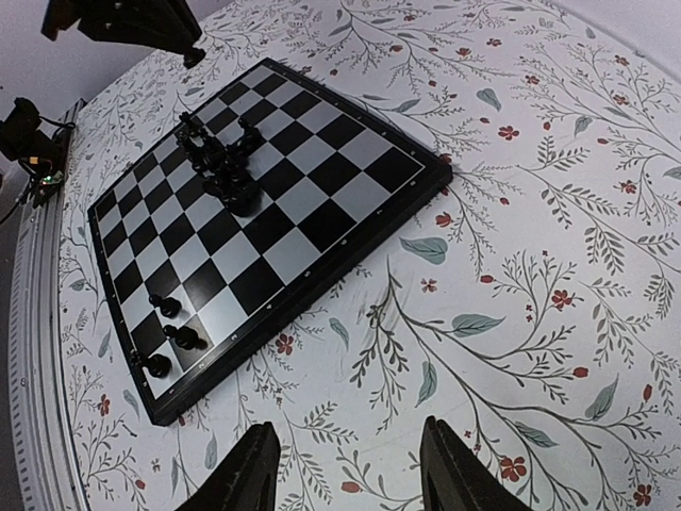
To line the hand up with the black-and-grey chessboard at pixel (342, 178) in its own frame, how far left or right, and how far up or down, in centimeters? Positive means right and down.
(-0.1, -2.5)
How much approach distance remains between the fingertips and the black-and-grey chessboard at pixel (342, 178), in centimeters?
20.0
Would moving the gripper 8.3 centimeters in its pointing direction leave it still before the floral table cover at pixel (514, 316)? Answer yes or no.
Yes
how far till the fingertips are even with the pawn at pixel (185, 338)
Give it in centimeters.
12.3
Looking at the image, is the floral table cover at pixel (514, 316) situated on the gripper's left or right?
right
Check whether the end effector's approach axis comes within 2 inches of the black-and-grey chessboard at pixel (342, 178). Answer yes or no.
Yes
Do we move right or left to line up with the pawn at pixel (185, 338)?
left
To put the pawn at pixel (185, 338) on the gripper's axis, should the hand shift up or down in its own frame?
down
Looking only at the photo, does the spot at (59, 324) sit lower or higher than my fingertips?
Higher
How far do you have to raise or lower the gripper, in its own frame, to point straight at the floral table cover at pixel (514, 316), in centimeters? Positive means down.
3.4
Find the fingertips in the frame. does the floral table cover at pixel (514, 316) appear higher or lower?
Higher
